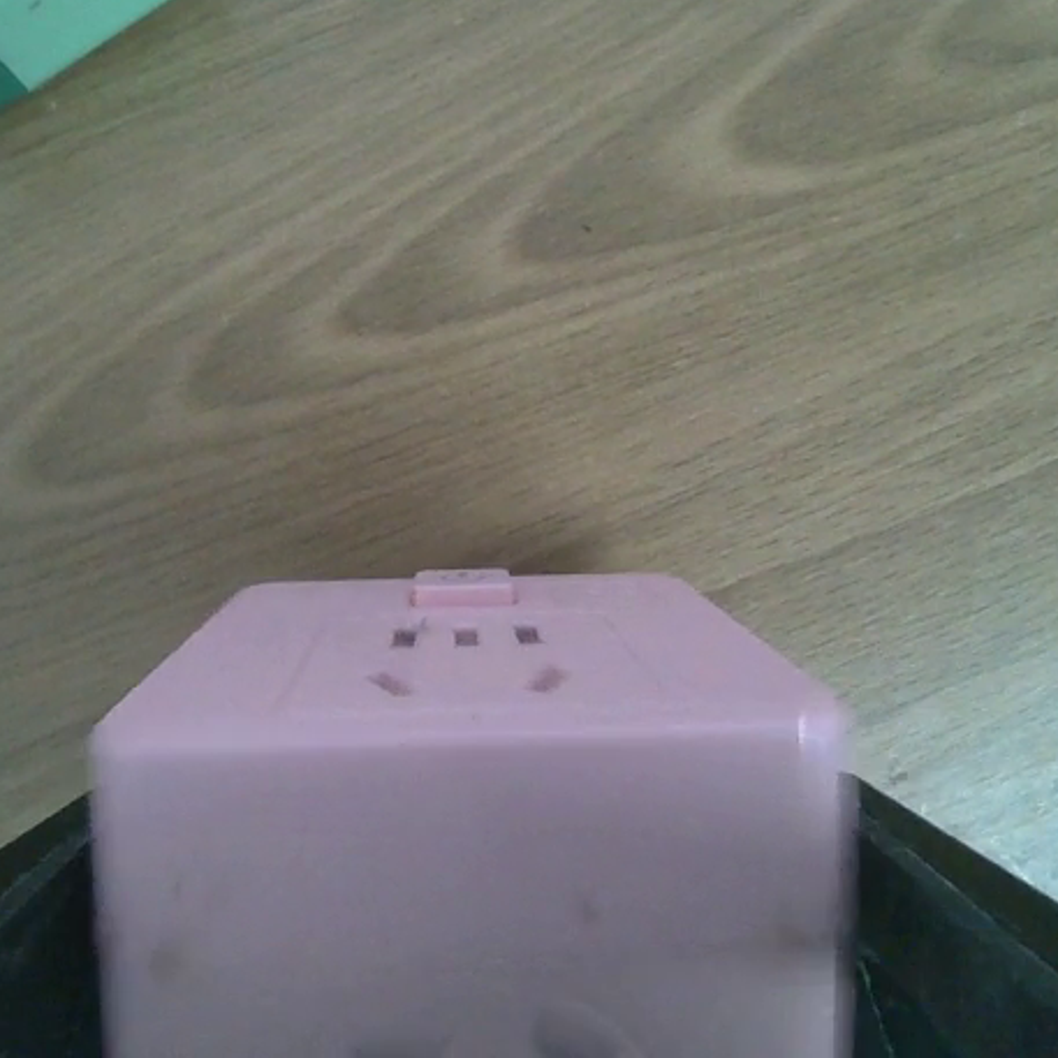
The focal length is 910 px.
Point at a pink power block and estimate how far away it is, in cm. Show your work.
Position in the image: (438, 813)
Endpoints: (93, 814), (853, 814)
Apparent span = 853 - 93 = 760 px
Physical span ≈ 5.8 cm
Distance from the camera = focal length * physical span / apparent span = 910 * 5.8 / 760 = 6.9 cm
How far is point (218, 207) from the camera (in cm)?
13.4
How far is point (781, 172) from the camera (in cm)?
13.5
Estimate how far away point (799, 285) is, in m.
0.14
